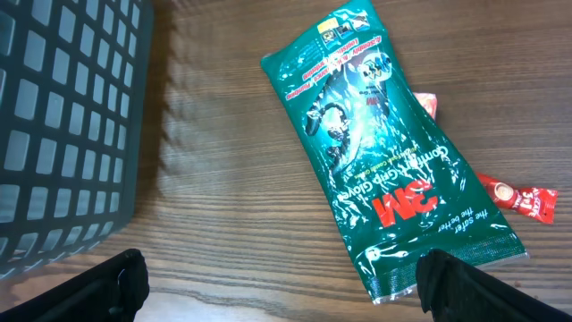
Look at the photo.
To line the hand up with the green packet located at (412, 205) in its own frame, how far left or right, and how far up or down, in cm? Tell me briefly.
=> Shift 11.9 cm right and 8.4 cm down.
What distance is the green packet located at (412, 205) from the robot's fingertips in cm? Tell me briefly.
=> Around 21.3 cm to the green packet located at (412, 205).
